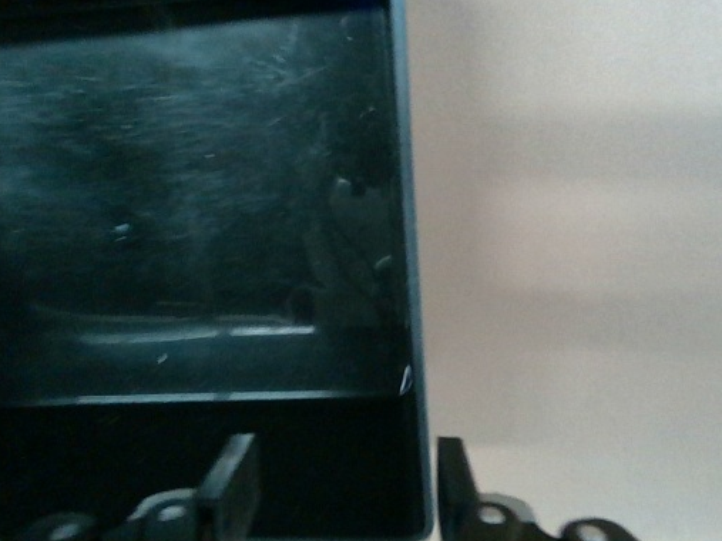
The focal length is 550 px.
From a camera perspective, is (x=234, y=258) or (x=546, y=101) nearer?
(x=546, y=101)

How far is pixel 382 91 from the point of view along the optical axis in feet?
0.808

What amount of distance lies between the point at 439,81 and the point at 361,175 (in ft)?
0.190

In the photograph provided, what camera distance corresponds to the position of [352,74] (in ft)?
0.800

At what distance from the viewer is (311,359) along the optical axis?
0.969 ft

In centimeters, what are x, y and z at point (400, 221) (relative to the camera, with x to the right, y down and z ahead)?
(2.0, -2.4, 26.7)

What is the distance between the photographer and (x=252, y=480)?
0.153m

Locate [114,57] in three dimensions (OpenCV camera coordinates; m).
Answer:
(-0.111, -0.096, 0.251)

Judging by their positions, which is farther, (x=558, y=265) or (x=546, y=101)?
(x=558, y=265)

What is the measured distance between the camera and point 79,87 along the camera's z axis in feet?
0.849

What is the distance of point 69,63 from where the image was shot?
0.835ft

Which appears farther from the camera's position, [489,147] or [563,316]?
[563,316]

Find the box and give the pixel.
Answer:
[409,279]

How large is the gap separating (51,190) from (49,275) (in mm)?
48

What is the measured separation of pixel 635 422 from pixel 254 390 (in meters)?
0.224

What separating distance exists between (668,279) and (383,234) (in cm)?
15.5

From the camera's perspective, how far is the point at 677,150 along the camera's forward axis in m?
0.259

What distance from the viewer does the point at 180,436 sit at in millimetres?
281
